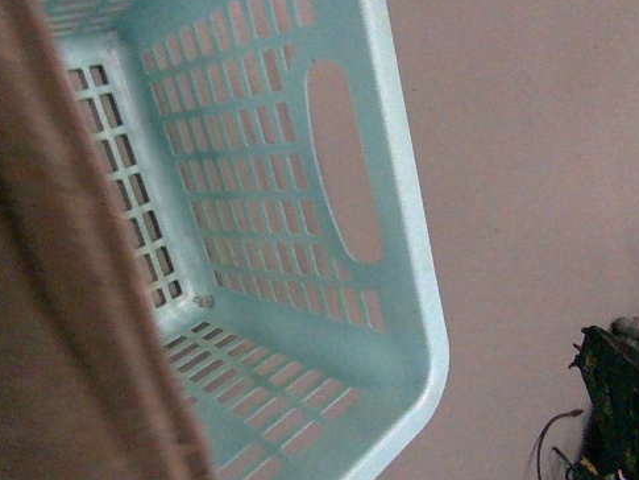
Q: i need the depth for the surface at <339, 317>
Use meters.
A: 0.330 m
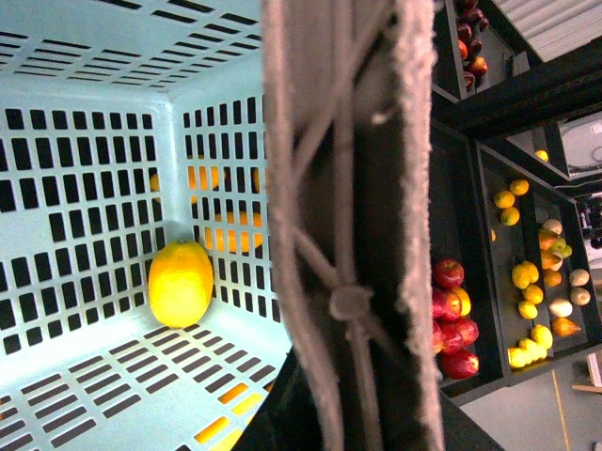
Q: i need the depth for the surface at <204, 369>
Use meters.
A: 0.273 m
